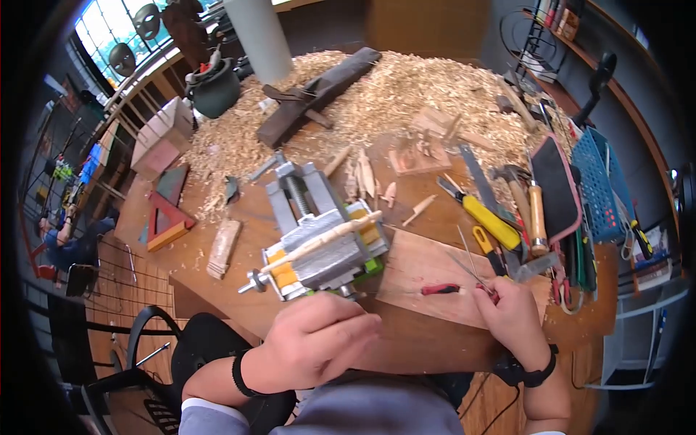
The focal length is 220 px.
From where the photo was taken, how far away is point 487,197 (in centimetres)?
36.7

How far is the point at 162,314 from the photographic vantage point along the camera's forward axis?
53.2 cm

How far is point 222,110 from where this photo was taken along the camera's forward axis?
1.596 feet

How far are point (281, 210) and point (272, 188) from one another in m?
0.036

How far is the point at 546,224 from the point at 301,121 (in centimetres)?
54.9

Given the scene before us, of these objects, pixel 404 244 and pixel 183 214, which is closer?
pixel 404 244

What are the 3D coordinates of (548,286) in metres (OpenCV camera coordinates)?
(0.357, 0.129, 0.283)

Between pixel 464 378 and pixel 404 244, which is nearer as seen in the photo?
pixel 404 244

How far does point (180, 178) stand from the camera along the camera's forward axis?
0.449 meters

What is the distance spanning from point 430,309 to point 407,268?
0.073 meters

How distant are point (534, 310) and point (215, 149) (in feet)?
2.392

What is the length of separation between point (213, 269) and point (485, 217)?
1.650 ft

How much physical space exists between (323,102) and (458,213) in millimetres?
378

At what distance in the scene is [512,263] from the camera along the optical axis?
30.7 centimetres

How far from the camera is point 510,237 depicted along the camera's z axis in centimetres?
31.7

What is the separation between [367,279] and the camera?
34.4 cm

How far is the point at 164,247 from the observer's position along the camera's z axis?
1.270 feet

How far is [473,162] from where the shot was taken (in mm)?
396

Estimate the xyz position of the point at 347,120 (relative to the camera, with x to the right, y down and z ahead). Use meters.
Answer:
(-0.018, -0.213, 0.455)

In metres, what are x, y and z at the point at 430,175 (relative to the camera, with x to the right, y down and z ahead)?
(0.140, -0.078, 0.397)

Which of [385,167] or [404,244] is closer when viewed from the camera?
[404,244]
